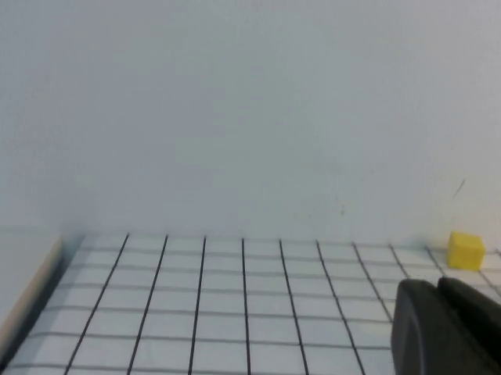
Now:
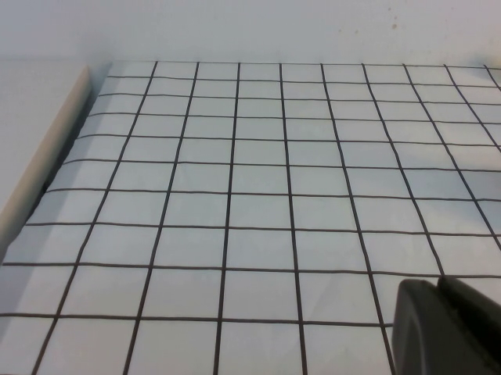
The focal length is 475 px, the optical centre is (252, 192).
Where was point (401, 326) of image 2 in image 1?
on the gripper
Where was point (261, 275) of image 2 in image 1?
out of view
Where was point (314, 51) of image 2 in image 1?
[273, 228]
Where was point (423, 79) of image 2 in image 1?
[371, 257]
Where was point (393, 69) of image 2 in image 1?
[344, 247]
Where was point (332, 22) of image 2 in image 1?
[288, 205]
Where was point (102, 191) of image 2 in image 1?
[64, 368]
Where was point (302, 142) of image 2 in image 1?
[262, 317]
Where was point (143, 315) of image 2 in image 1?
out of view
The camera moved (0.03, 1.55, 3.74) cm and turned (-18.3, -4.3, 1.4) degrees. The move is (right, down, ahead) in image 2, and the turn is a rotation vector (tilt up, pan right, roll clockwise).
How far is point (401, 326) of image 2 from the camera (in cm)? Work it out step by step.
Match in image 1: it moves with the camera, so can't triangulate
Estimated depth: about 11.0 cm
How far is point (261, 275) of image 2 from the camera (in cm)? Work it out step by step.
Match in image 1: out of view, so can't triangulate
Estimated depth: about 30.4 cm
